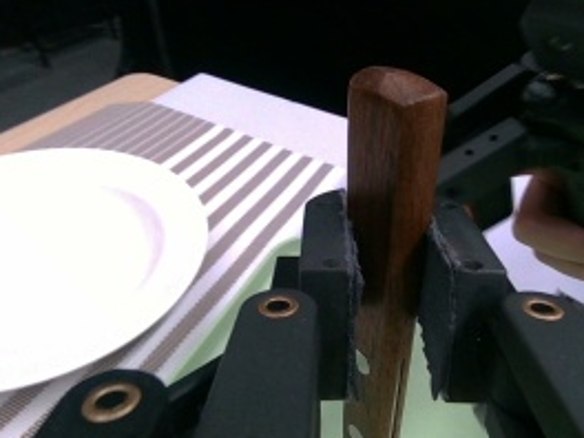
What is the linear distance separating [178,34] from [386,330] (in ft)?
4.878

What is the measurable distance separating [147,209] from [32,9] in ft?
8.073

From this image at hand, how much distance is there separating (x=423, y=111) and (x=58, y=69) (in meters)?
2.557

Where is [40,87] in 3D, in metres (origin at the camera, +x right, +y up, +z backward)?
(-1.070, 0.567, -2.146)

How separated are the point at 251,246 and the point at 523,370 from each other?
320mm

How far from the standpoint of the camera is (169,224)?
0.347 meters

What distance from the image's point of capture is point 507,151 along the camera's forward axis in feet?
0.546

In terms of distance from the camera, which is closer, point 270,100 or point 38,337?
point 38,337

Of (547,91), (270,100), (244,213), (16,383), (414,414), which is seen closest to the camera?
(547,91)

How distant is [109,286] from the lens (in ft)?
1.076

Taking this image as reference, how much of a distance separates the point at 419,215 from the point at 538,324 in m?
0.027

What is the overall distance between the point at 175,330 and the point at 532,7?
263 mm

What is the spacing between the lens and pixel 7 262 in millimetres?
340

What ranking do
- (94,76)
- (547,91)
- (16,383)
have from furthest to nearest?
(94,76)
(16,383)
(547,91)

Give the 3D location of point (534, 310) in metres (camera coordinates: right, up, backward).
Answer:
(0.035, -0.013, -0.066)

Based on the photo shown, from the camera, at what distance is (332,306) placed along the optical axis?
0.077 metres

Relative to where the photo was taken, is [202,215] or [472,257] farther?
[202,215]

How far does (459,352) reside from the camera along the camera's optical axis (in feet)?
0.248

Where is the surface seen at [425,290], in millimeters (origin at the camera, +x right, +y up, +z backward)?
(25, -13, -87)

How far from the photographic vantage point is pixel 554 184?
0.203m

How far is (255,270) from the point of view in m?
0.335

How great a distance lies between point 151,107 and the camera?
1.744 feet
